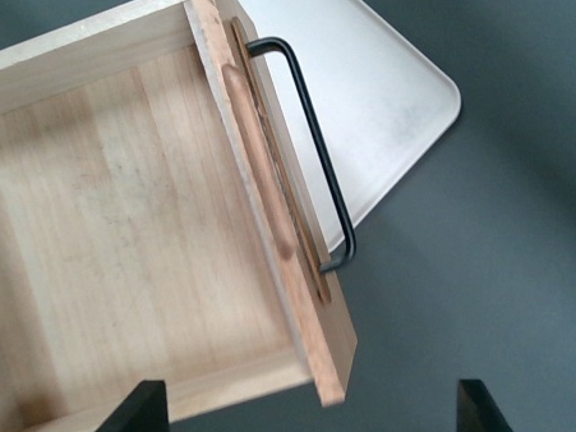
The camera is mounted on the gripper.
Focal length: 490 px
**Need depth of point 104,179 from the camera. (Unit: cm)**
42.4 centimetres

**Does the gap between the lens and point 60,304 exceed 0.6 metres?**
no

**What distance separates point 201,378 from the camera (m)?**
0.395 metres

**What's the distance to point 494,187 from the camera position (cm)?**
55.0 centimetres

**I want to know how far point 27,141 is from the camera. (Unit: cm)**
43.2 centimetres

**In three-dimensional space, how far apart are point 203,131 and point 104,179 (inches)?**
3.7 inches

